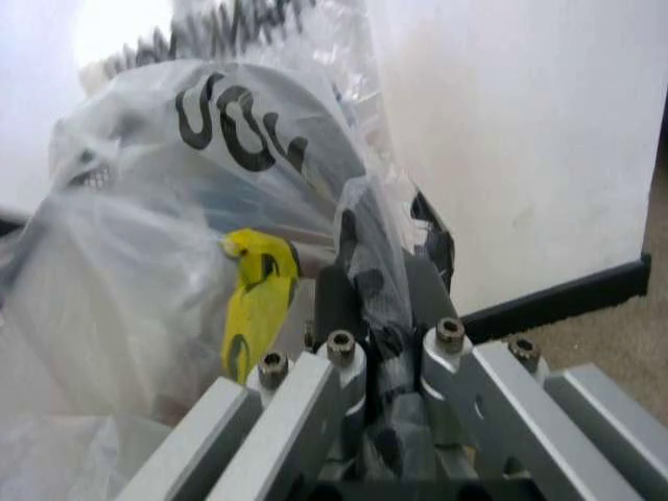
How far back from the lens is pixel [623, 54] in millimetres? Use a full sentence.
Pixel [623, 54] is at a depth of 398 millimetres.
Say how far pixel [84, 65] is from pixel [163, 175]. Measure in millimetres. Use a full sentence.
The real-world distance between pixel [84, 65] and pixel [163, 175] is approximately 340 millimetres.
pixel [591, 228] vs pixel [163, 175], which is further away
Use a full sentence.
Between pixel [591, 228] and pixel [163, 175], the one lying at greater depth is pixel [591, 228].
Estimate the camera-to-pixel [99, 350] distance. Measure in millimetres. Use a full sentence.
In this image, the depth of pixel [99, 350] is roughly 163 millimetres.
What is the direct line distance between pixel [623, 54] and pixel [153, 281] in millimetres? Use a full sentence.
The direct distance between pixel [623, 54] and pixel [153, 281] works out to 525 millimetres.
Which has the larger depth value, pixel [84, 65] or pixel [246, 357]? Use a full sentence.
From the camera's viewpoint, the farther of pixel [84, 65] and pixel [246, 357] is pixel [84, 65].
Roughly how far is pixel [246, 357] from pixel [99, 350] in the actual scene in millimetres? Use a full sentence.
Between pixel [246, 357] and pixel [99, 350], the distance is 78 millimetres.
